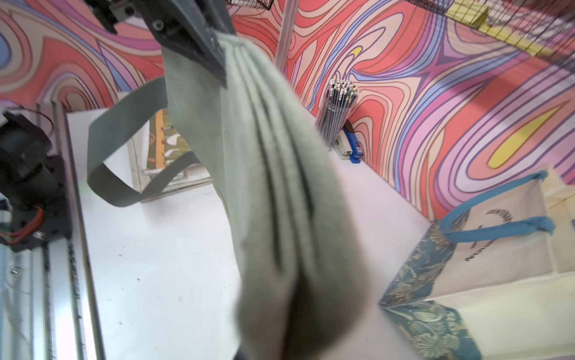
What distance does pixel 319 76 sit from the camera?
29.70 inches

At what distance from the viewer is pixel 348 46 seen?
25.18 inches

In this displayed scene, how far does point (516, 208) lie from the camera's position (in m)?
0.331

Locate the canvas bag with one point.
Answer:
(280, 202)

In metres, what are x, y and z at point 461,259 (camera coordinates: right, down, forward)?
(0.291, 0.118, 0.319)

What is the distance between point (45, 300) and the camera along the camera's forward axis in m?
0.293

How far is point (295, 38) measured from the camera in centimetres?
78.9

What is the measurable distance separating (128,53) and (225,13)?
2.088 ft

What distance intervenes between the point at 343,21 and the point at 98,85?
0.748m

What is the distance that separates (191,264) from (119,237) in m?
0.140

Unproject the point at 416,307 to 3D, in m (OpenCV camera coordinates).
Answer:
(0.231, 0.198, 0.334)

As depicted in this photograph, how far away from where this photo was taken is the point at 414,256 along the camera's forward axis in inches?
18.31

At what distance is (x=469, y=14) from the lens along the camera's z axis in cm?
29.9

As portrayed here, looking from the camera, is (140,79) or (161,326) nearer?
(161,326)

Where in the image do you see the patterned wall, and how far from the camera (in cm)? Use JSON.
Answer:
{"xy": [436, 109], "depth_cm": 51.5}

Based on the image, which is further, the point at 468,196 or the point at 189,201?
the point at 468,196

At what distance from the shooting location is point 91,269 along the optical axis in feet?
1.078

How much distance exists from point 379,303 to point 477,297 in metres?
0.165

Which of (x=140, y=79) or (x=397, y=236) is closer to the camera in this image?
(x=397, y=236)
